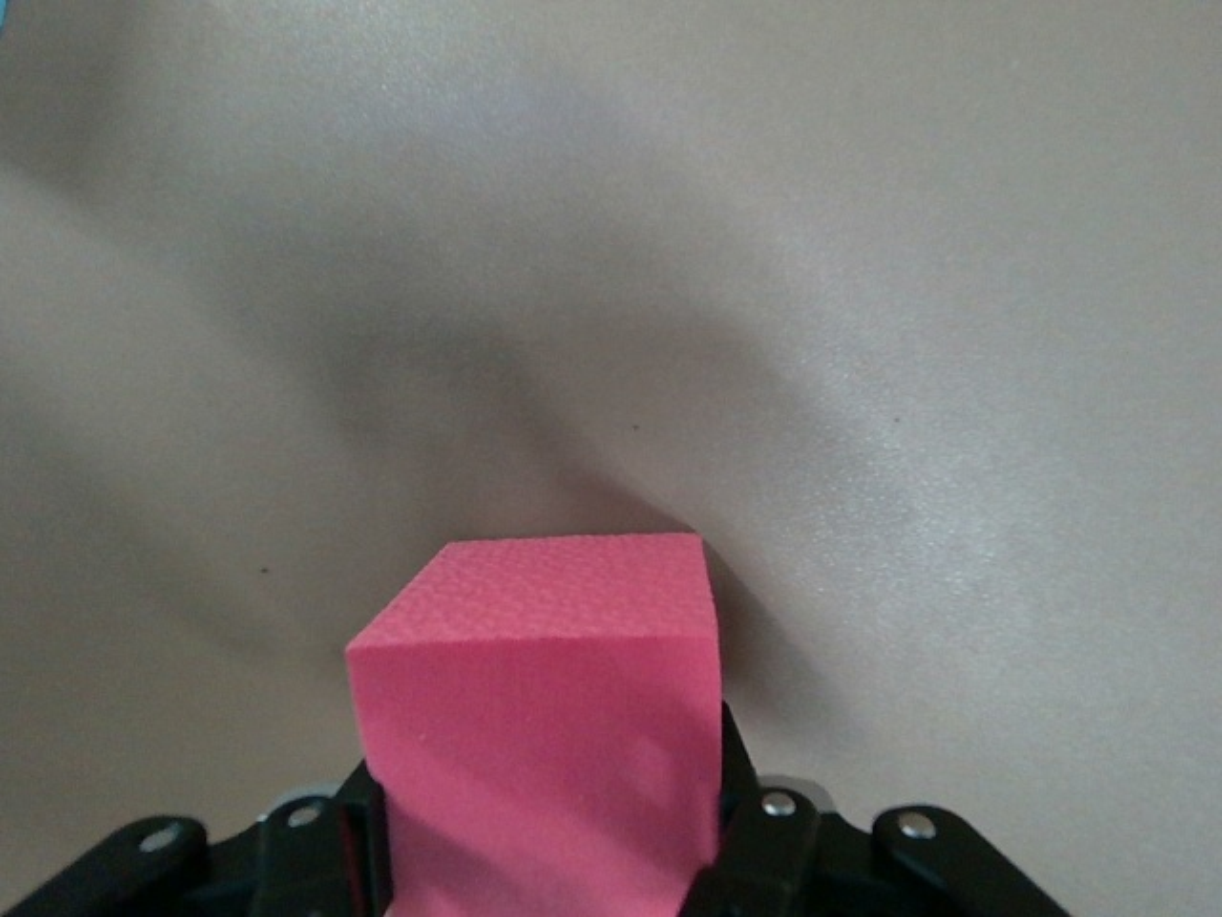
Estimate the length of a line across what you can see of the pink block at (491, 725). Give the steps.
True span ≈ 5.5 cm
Edge pixels: (359, 725), (718, 725)
Span in the image = 718 − 359 = 359 px
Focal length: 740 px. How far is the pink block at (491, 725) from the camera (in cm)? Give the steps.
Distance from the camera = focal length × true span / span in the image = 740 × 5.5 / 359 = 11.3 cm
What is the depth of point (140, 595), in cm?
18.9
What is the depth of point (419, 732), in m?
0.113
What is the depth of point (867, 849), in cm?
10.9
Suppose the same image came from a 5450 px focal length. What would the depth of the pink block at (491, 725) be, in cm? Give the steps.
Distance from the camera = focal length × true span / span in the image = 5450 × 5.5 / 359 = 83.5 cm
